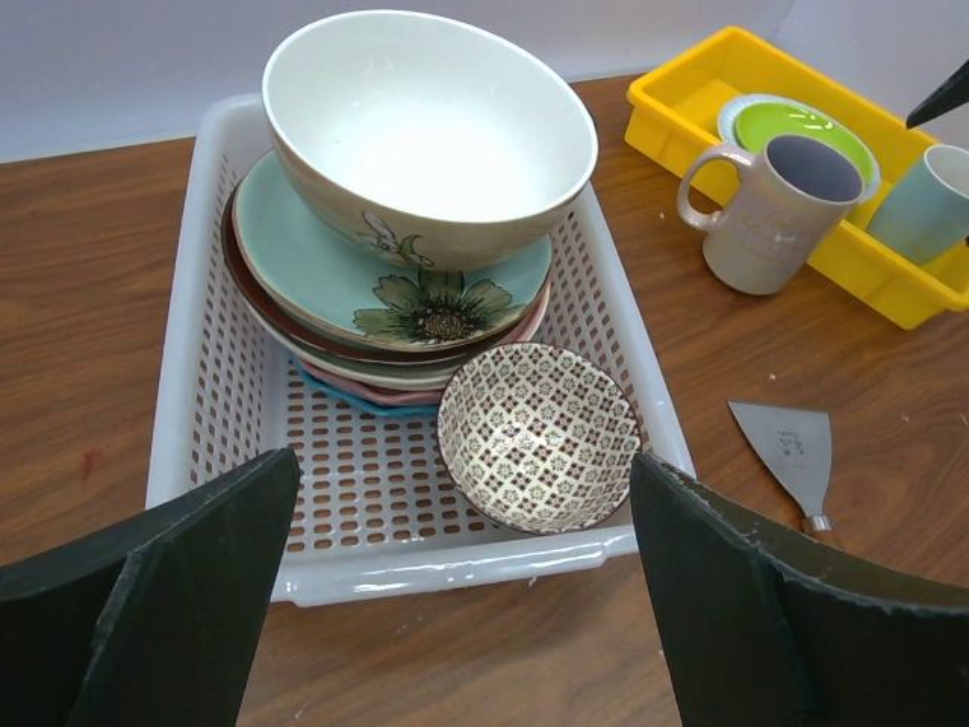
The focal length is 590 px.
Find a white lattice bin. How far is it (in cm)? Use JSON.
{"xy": [385, 526], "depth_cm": 36.6}
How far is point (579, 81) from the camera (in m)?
0.69
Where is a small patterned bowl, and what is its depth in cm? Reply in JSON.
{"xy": [539, 438], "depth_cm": 37.5}
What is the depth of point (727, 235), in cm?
51.9
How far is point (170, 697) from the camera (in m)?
0.09
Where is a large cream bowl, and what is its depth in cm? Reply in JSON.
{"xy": [426, 137], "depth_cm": 38.5}
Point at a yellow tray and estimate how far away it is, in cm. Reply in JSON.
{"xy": [853, 264], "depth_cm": 54.6}
